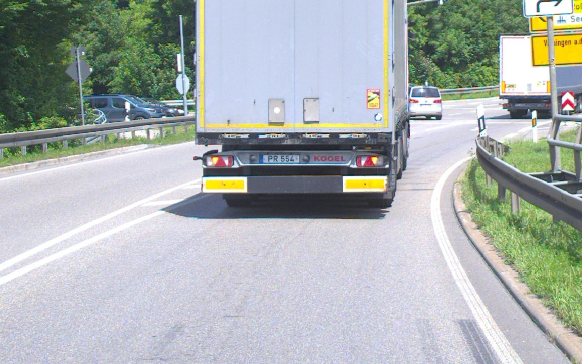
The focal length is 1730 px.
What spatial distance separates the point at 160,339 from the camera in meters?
11.1

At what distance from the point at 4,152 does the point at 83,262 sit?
2141 cm

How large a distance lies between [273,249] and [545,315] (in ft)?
19.4

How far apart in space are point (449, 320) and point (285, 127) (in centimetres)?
969

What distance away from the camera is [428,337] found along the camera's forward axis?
1126 centimetres

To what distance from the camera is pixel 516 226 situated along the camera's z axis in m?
17.9

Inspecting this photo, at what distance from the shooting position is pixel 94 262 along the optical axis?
16.5m

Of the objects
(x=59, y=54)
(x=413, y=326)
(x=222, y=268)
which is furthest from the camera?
(x=59, y=54)

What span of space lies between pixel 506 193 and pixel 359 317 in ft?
38.3

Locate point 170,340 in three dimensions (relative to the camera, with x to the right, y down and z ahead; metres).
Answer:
(-0.78, 1.02, 11.20)

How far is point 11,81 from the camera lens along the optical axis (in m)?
46.5

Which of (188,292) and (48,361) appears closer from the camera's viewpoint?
(48,361)

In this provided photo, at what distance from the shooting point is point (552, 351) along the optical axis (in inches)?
420

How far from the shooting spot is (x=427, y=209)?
2405 centimetres

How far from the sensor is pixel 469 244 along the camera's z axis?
724 inches

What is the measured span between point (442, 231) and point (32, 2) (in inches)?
1045

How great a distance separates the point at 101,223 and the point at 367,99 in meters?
3.63

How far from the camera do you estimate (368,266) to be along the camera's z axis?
52.4ft

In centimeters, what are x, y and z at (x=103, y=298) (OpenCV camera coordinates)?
(-146, 90, 1359)

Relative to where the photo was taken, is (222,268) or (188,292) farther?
(222,268)

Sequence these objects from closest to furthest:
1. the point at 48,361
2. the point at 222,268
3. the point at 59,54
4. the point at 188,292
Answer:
the point at 48,361, the point at 188,292, the point at 222,268, the point at 59,54

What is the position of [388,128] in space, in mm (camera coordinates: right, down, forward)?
(1217, -670, 21616)

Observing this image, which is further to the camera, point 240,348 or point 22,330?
point 22,330
